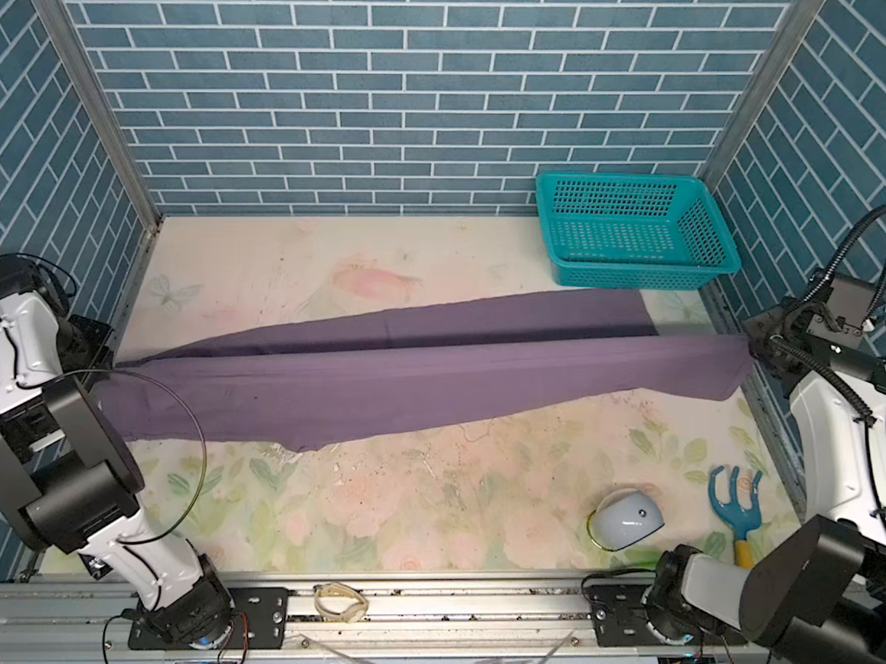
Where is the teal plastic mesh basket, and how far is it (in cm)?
(596, 230), 122.5 cm
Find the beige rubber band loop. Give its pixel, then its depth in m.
(354, 607), 0.752 m
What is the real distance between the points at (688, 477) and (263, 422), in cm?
68.2
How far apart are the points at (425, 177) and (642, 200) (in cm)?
46.9
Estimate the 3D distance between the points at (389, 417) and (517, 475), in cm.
22.0
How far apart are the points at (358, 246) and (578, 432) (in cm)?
55.9
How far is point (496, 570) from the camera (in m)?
0.798
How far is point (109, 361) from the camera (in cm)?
79.9
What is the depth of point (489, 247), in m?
1.201
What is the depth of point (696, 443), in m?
0.916
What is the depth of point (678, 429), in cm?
92.9
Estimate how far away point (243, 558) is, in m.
0.811
